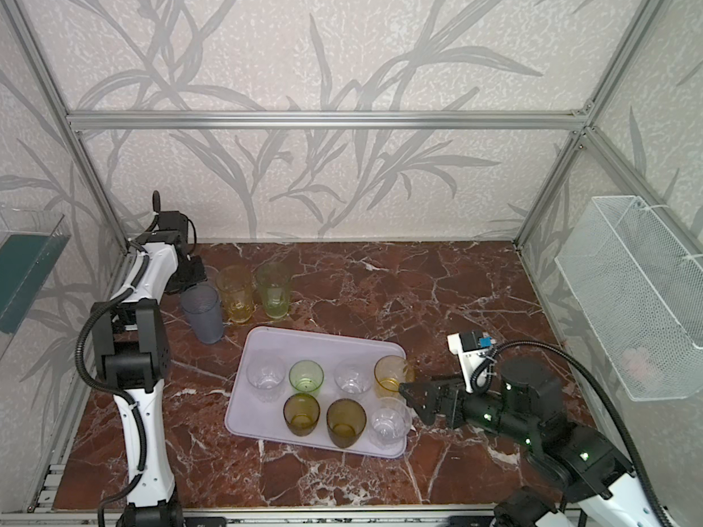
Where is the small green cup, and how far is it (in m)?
(305, 375), 0.930 m
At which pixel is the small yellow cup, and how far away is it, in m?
(387, 377), 0.929 m
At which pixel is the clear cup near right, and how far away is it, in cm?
(352, 379), 95.5 cm
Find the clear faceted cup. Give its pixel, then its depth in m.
(266, 371), 0.898 m
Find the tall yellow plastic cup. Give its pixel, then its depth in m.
(239, 296), 0.998 m
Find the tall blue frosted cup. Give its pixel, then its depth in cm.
(204, 310), 91.5 cm
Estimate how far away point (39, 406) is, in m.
0.894
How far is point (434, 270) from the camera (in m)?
1.186
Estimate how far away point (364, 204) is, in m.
1.192
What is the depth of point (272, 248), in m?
1.236
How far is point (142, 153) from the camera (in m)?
1.054
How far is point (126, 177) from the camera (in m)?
1.105
